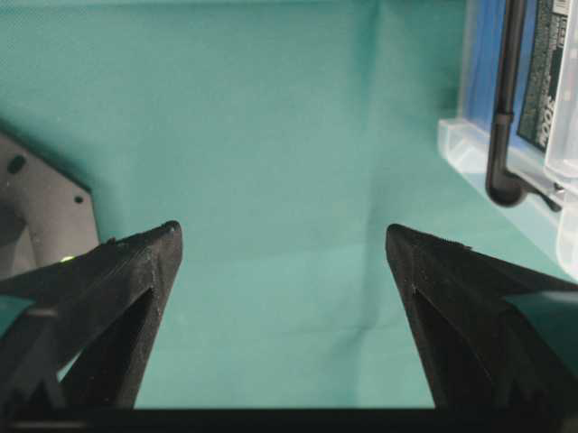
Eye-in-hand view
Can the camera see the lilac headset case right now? no
Need depth of the case from the camera. (in millimetres) Number only. 357
